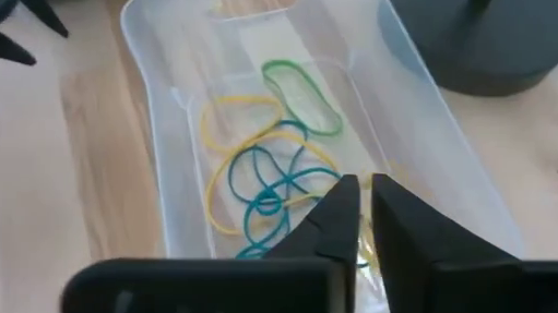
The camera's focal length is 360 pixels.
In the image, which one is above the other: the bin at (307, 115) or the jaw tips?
the bin at (307, 115)

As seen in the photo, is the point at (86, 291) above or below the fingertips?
below

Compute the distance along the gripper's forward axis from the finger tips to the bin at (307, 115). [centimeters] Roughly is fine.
14 cm

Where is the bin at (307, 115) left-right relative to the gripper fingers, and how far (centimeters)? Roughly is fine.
3 cm to the left

